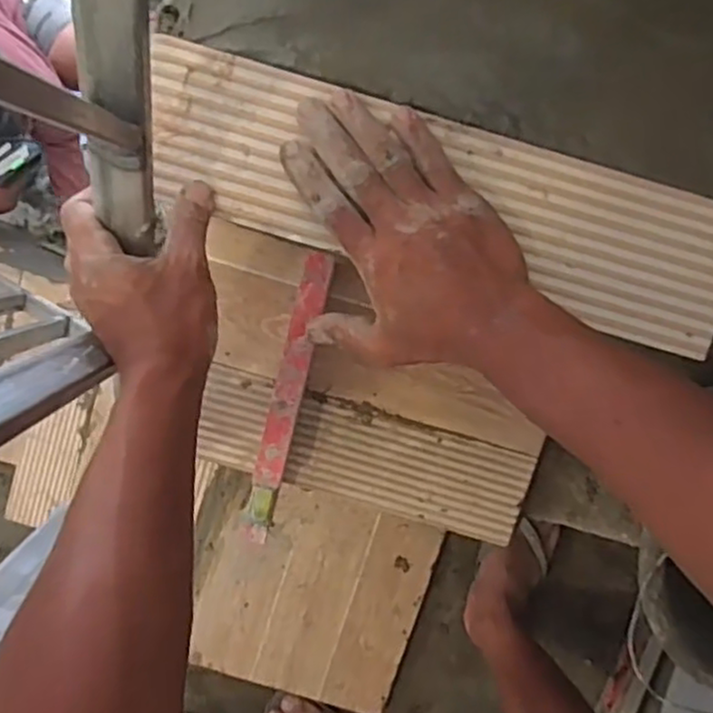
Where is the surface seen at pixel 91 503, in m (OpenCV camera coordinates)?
(-0.124, 0.068, 0.326)

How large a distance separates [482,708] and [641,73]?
95.3 cm

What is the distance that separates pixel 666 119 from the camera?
0.45 metres

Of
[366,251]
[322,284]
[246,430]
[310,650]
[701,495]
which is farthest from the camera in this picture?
[310,650]

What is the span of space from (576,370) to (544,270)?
116 mm

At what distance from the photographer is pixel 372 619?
103.4 centimetres

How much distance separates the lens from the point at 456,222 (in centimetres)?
42.0

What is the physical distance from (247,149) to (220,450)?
1.220 feet

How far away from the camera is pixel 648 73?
1.474 ft

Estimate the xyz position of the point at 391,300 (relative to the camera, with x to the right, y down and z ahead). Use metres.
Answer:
(0.021, -0.035, 0.426)

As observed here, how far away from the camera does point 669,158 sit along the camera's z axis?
1.493 feet

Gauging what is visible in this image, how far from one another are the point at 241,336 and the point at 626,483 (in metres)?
0.45

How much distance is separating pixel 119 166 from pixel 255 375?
1.164ft

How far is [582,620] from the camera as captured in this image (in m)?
1.10

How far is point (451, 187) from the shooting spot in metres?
0.43

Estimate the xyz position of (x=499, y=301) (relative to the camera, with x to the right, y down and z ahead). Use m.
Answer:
(0.084, -0.033, 0.411)

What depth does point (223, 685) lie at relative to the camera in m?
1.12

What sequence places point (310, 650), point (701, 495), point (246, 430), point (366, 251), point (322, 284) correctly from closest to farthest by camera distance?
point (701, 495), point (366, 251), point (322, 284), point (246, 430), point (310, 650)

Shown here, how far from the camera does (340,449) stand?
0.72m

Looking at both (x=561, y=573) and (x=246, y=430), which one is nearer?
(x=246, y=430)

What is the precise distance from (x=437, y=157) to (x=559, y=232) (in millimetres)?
95

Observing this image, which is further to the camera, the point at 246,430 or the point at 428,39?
the point at 246,430

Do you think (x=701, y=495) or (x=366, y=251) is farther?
(x=366, y=251)
